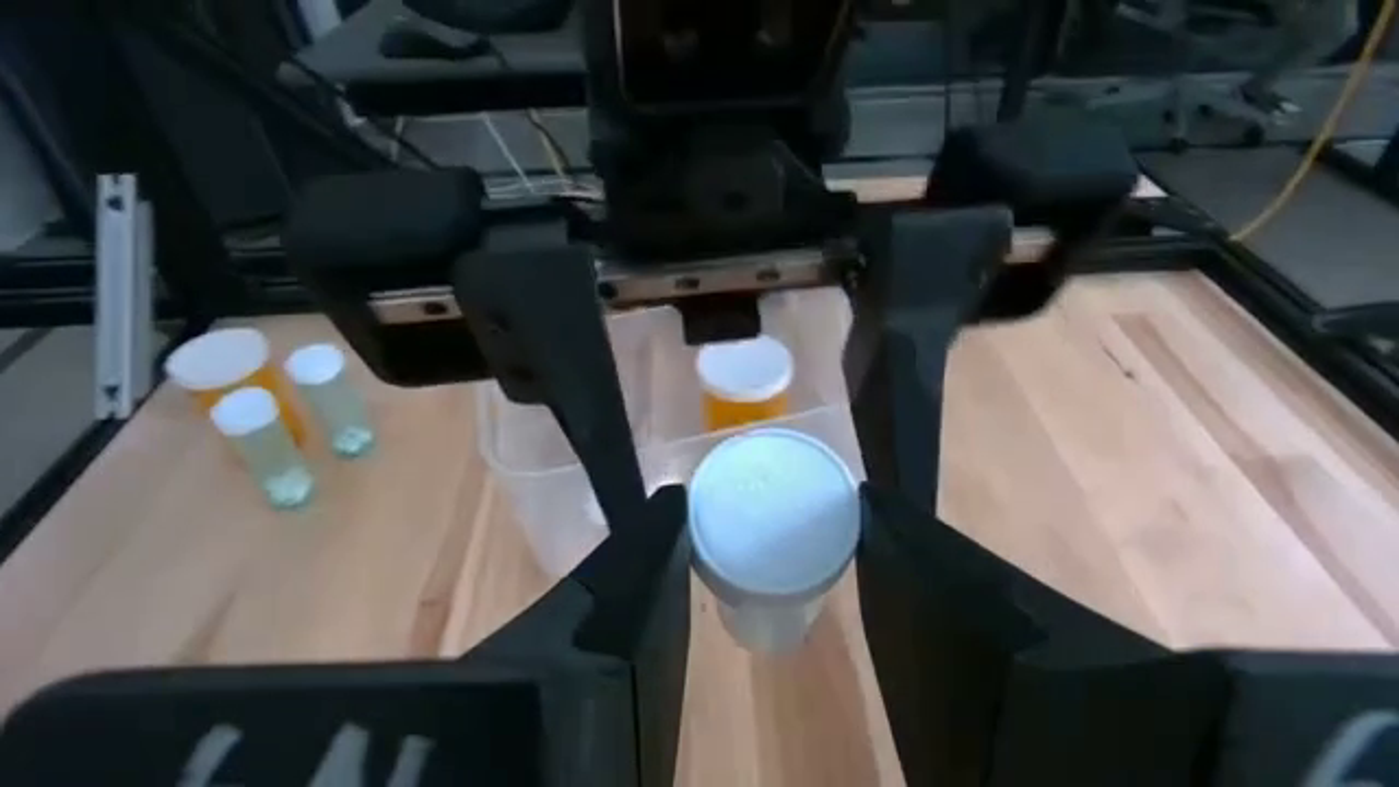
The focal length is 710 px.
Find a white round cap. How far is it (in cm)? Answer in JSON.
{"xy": [746, 368], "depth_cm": 33.1}
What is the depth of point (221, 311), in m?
0.500
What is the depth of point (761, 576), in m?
0.096
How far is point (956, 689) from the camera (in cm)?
6.8
